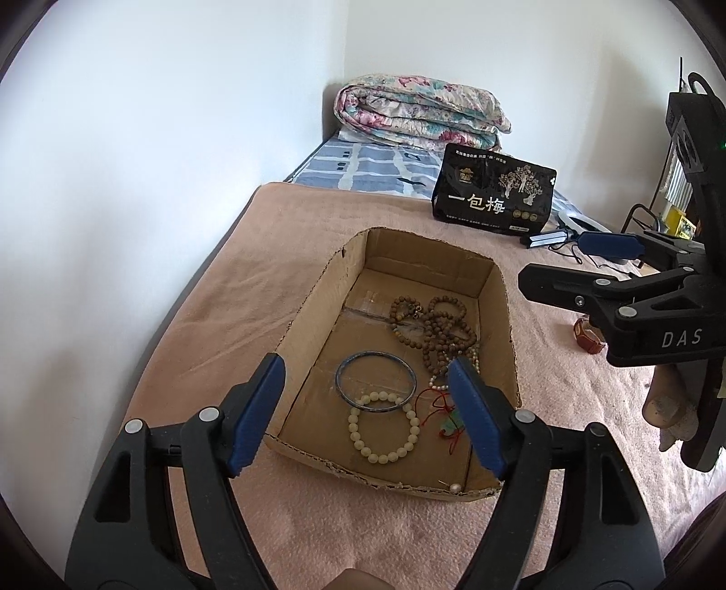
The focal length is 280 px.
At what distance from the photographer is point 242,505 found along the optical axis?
146 millimetres

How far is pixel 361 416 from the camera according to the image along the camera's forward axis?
0.209 m

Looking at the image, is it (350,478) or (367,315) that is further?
(367,315)

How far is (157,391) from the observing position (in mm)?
198

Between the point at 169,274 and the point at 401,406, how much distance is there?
29.9 cm

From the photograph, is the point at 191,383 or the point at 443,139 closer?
the point at 191,383

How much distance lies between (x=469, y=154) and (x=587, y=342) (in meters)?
0.356

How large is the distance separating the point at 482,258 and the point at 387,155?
2.390ft

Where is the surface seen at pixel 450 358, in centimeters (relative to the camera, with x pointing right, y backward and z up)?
(8.5, -25.9, -7.2)

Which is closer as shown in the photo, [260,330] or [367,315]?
[260,330]

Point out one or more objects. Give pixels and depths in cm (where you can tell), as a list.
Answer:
- small pearl (455, 488)
- open cardboard box (318, 295): 24.7 cm
- white bead bracelet (384, 459)
- black snack bag (495, 200): 45.9 cm
- dark bangle (377, 357)
- folded floral quilt (422, 114): 95.2 cm

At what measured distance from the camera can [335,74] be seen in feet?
3.305

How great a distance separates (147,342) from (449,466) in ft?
1.075

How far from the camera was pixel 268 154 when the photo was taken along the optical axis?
1.762 ft

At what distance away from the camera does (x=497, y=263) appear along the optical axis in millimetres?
414

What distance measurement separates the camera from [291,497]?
0.158 meters

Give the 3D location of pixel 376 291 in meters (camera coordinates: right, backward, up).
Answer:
(0.015, -0.328, -0.006)

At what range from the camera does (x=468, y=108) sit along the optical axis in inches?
35.00
